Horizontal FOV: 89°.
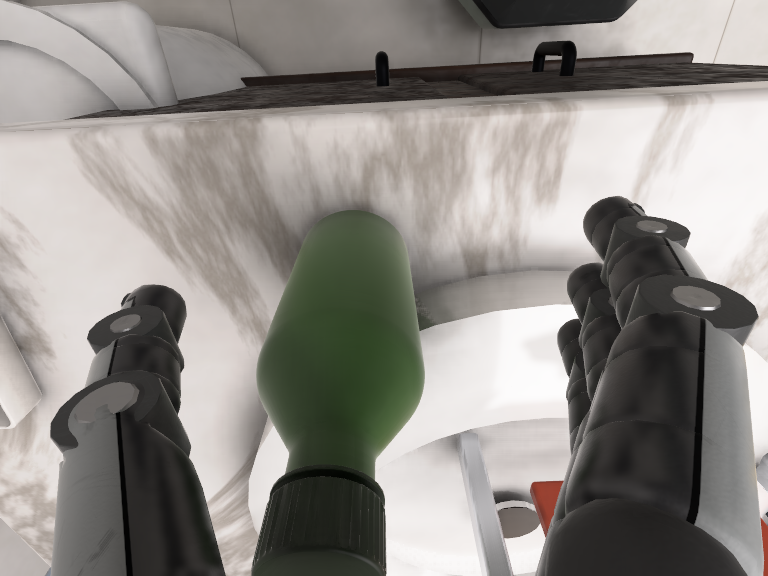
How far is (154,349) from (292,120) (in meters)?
0.152

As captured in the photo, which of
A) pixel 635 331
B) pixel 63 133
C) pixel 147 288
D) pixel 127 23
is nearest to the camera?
pixel 635 331

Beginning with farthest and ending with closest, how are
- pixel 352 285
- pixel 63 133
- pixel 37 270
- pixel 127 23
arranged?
pixel 127 23, pixel 37 270, pixel 63 133, pixel 352 285

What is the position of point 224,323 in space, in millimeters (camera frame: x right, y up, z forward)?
(-113, -25, 278)

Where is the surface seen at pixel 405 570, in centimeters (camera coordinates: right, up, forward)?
(2.1, -28.2, 39.1)

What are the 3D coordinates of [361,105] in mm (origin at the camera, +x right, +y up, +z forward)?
(-13, 107, 229)

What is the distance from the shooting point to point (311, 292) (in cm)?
15.5

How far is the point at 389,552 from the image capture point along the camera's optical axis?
383mm

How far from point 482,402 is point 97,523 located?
0.202 metres

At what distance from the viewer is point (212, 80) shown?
0.649 meters

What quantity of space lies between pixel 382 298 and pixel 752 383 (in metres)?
0.253

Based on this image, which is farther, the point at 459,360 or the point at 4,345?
the point at 4,345

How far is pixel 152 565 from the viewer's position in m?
0.057

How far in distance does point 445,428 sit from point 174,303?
0.583 feet

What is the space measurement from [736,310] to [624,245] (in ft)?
0.103

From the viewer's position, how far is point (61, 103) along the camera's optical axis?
488 millimetres

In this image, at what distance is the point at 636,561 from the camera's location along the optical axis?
0.117 feet

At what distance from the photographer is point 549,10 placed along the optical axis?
690 mm

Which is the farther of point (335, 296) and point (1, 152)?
point (1, 152)

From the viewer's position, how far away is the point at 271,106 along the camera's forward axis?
17.12 inches

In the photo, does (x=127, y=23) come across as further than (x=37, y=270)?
Yes

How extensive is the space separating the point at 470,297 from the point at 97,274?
24.1 cm

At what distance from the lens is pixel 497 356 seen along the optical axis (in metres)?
0.225
